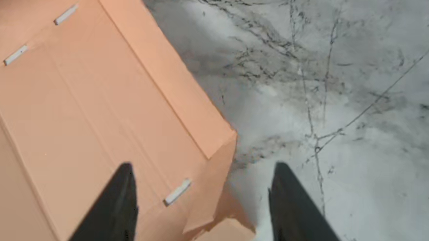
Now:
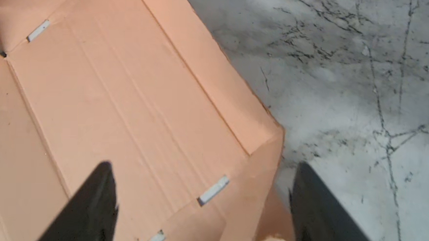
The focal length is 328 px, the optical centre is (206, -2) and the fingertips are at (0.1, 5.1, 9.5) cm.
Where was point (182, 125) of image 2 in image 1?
[151, 137]
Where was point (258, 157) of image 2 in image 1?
[215, 161]
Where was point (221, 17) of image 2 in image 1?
[186, 44]
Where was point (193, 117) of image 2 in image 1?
[160, 130]
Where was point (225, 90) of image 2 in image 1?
[189, 105]
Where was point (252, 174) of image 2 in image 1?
[210, 176]
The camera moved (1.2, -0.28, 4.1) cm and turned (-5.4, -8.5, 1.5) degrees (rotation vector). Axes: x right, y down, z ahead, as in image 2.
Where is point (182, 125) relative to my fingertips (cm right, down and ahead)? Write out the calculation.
Same point in image 1: (151, 137)
Lens distortion: small, but non-square pixels can throw off triangulation
Depth ≈ 19.2 cm
Right of the camera ≈ -1.4 cm
Down from the camera ≈ 6.9 cm
Offset = (right, down, depth) - fingertips = (-1.4, 6.9, 19.2) - (0.1, 5.1, 9.5) = (-1.5, 1.8, 9.7) cm
Would the fingertips close on that exact spot? no
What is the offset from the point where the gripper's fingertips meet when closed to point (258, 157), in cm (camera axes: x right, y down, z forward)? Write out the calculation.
Same point in image 1: (215, 161)
Lens distortion: small, but non-square pixels can throw off triangulation
Depth ≈ 16.9 cm
Right of the camera ≈ 2.7 cm
Down from the camera ≈ 7.7 cm
Offset = (right, down, depth) - fingertips = (2.7, 7.7, 16.9) - (0.1, 5.1, 9.5) = (2.6, 2.6, 7.4) cm
Would the fingertips close on that exact spot? no
